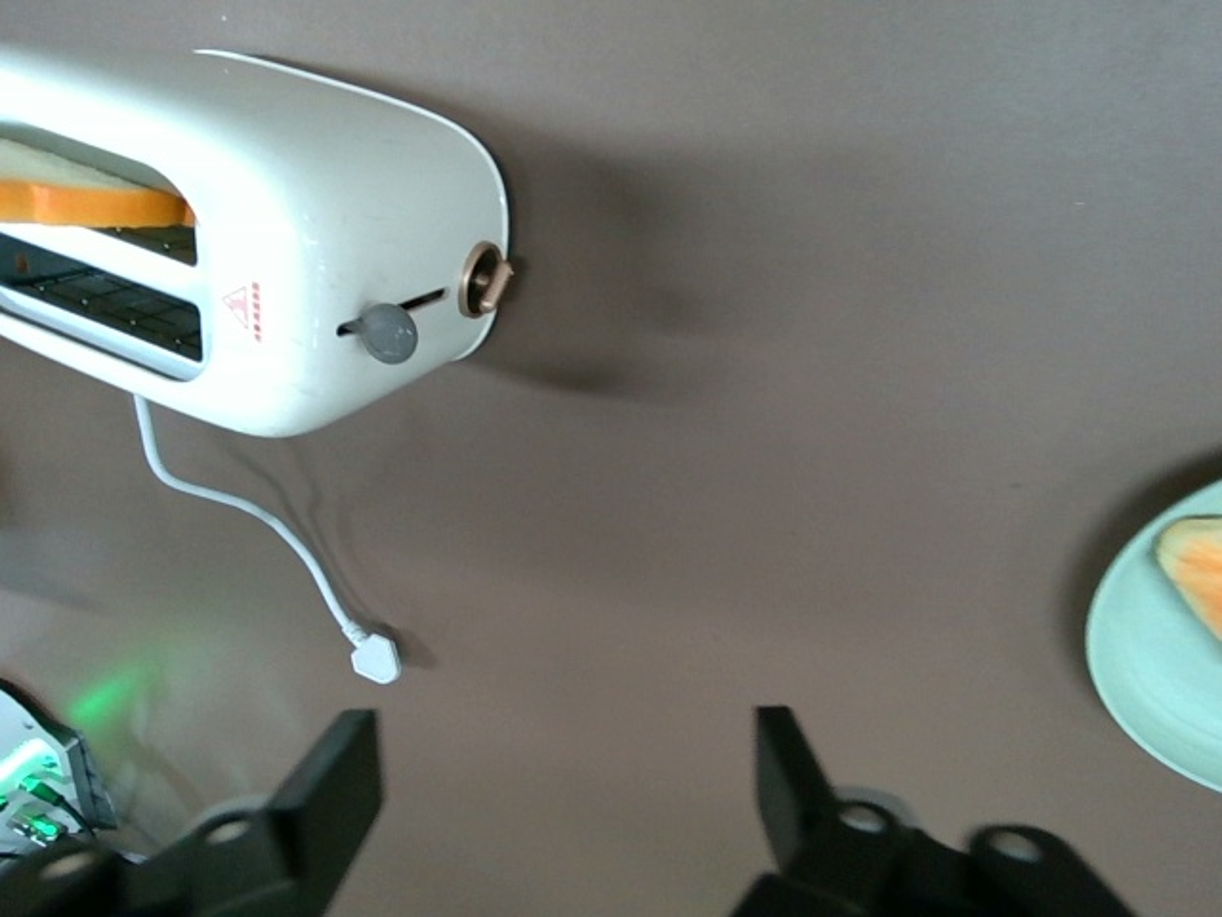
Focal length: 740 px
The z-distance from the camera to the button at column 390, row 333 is 286 millimeters.
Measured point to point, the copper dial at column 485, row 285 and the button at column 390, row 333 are 99 millimeters apart.
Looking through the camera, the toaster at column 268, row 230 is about 264 millimeters away.
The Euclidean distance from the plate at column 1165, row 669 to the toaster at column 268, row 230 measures 459 millimeters.
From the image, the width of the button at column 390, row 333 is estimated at 22 millimeters.
